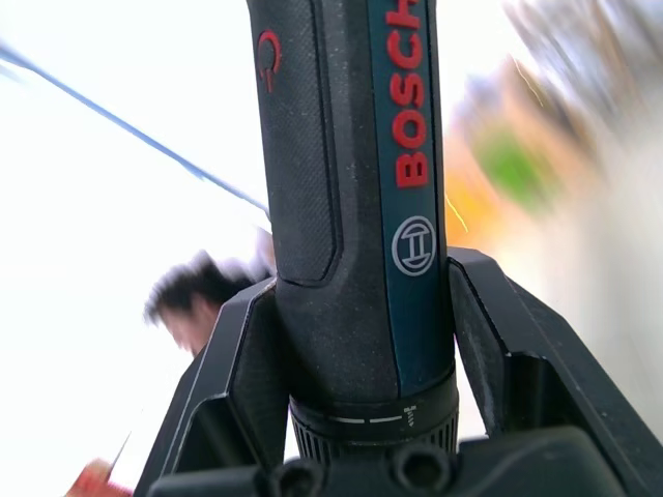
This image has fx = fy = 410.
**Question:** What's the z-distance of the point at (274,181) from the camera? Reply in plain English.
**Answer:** Estimated at 7.4 centimeters.

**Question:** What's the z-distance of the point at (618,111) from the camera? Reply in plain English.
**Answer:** Estimated at 35.5 centimeters.

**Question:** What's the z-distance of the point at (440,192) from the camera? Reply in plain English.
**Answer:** Estimated at 7.4 centimeters.

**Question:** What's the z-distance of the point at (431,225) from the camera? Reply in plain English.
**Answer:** Estimated at 7.4 centimeters.

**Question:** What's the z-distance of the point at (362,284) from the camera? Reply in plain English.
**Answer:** Estimated at 7.1 centimeters.

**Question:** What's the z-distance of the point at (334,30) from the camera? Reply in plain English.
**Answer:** Estimated at 6.2 centimeters.

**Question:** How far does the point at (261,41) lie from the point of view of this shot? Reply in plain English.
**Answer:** Close to 7.0 centimeters.

